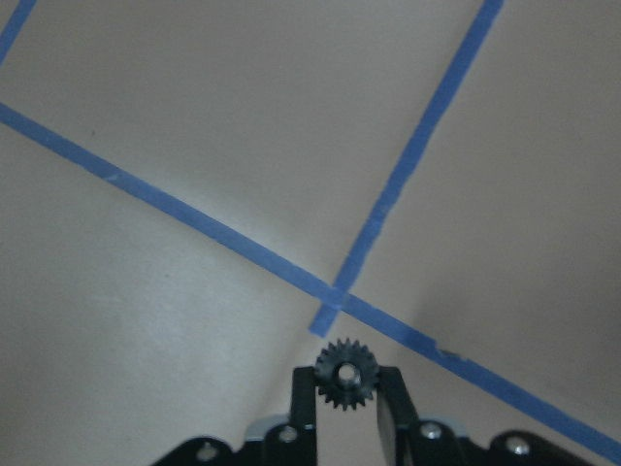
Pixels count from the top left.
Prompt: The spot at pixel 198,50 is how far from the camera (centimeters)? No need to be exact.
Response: Approx. 25 centimeters.

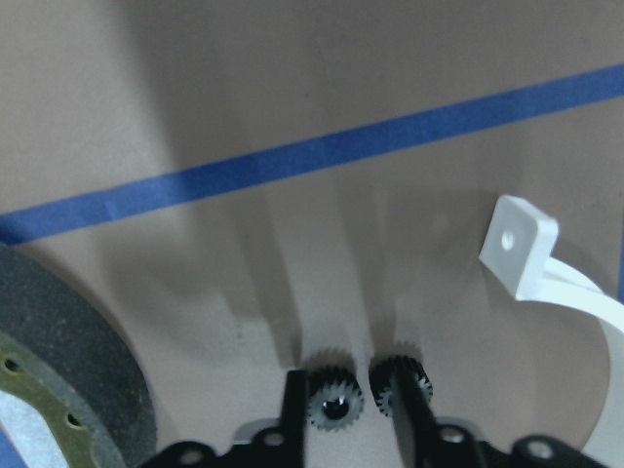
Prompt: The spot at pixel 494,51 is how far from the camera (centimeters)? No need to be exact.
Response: Approx. 13 centimeters.

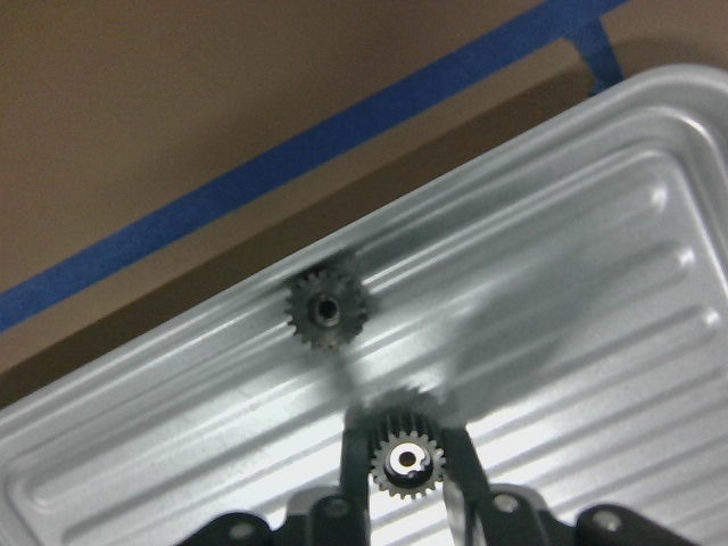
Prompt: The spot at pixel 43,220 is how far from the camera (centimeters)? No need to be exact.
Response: Approx. 15 centimeters.

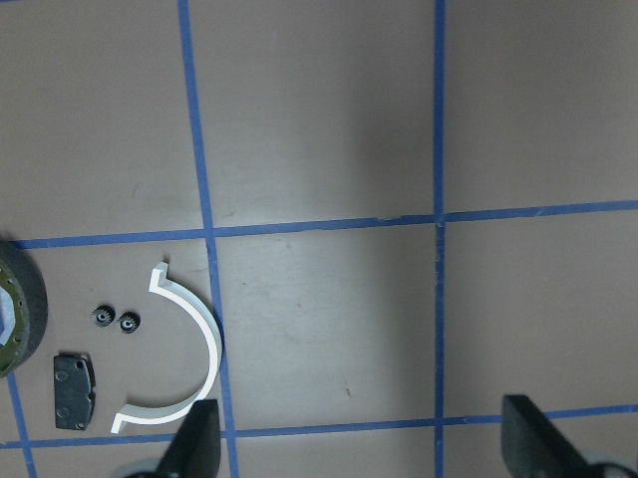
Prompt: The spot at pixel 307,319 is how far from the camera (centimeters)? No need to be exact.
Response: Approx. 50 centimeters.

